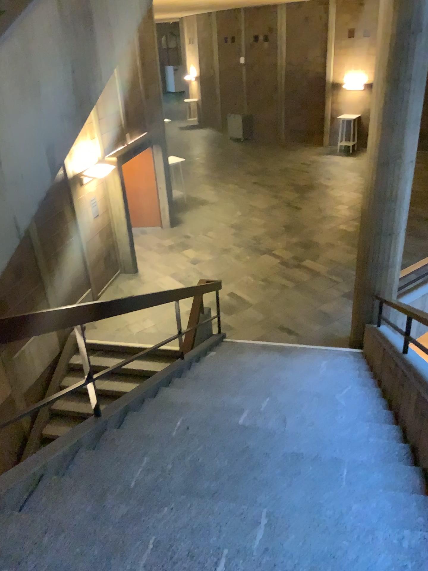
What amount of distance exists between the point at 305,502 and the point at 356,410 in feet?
5.28

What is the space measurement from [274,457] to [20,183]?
2.08 meters

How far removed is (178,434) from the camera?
306cm

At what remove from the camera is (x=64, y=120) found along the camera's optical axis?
9.38 feet

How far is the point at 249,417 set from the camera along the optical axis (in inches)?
136

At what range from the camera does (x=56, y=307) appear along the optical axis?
2.48 m

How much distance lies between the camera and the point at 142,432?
10.1ft

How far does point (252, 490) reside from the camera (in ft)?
7.71

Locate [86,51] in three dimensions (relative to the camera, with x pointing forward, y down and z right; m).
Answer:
(3.13, -1.51, -0.83)

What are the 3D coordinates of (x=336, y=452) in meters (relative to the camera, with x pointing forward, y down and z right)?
(2.87, 1.05, 0.75)

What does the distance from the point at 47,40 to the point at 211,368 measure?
10.8 feet

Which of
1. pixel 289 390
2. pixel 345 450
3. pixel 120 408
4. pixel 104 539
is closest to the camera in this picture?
pixel 104 539

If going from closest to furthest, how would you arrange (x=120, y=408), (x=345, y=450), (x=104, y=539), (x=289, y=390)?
(x=104, y=539) < (x=345, y=450) < (x=120, y=408) < (x=289, y=390)

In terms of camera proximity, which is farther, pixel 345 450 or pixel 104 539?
pixel 345 450

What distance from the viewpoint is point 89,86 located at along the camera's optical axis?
318cm

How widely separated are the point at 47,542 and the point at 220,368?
10.2 ft

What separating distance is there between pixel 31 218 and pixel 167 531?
170 cm

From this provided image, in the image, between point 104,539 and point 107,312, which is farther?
point 107,312

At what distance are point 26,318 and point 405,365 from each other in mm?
2691

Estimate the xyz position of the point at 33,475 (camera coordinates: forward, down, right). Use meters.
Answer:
(2.29, 0.95, -0.87)

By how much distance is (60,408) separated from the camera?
2.83 m

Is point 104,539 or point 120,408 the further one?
point 120,408

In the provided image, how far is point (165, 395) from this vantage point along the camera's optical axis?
13.0 feet
